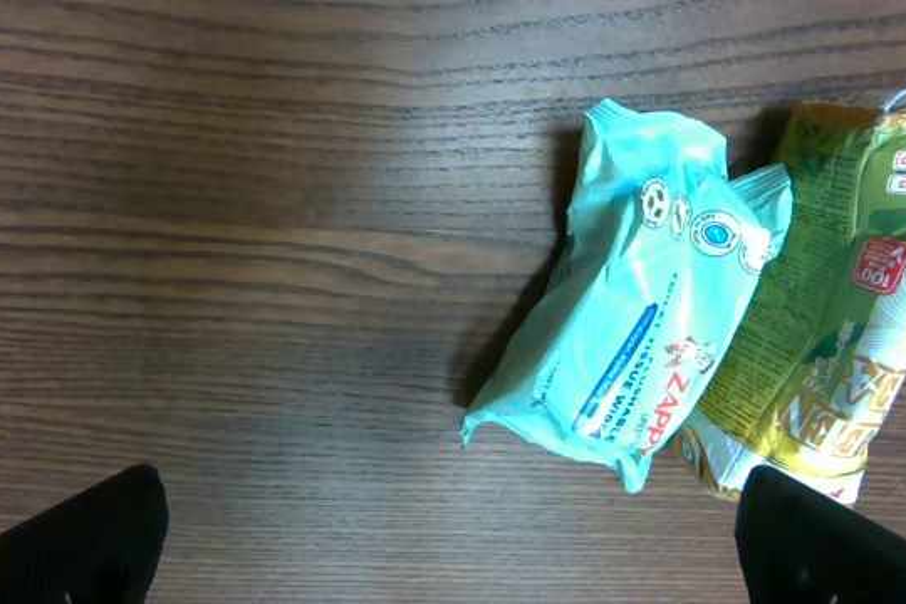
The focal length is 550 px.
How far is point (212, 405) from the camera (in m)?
0.198
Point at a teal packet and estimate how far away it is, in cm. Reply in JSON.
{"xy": [676, 232], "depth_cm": 15.9}
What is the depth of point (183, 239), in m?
0.180
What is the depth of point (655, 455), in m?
0.222
